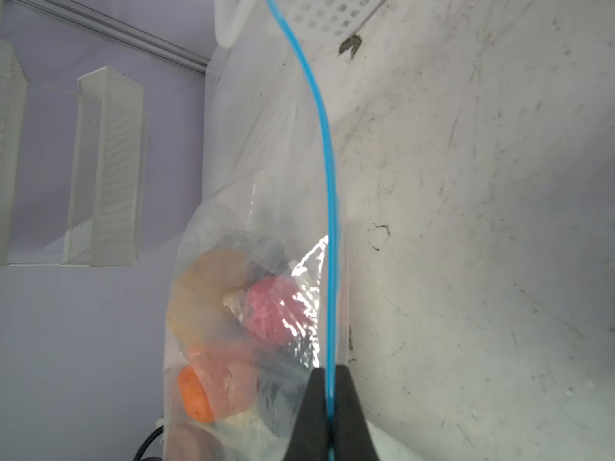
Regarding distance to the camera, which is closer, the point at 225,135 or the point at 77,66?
the point at 225,135

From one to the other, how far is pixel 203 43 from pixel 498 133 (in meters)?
0.731

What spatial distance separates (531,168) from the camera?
126mm

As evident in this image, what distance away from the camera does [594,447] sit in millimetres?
104

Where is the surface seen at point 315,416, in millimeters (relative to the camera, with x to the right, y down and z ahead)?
(2, 44, 70)

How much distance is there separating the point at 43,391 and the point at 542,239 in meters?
0.783

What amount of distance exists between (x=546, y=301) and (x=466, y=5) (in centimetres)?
16.3

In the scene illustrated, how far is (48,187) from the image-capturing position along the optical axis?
556 millimetres

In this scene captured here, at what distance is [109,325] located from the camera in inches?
23.91

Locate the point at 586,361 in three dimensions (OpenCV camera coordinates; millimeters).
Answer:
(118, 52, 107)

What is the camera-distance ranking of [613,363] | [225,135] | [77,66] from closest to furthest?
[613,363] → [225,135] → [77,66]

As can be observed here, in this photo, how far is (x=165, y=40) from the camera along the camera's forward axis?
66.2cm

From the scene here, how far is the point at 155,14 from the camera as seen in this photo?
1.949ft

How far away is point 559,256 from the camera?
0.116 metres

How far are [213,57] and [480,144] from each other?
685 mm

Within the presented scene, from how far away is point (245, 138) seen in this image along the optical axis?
45.2cm

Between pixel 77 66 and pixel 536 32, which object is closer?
pixel 536 32
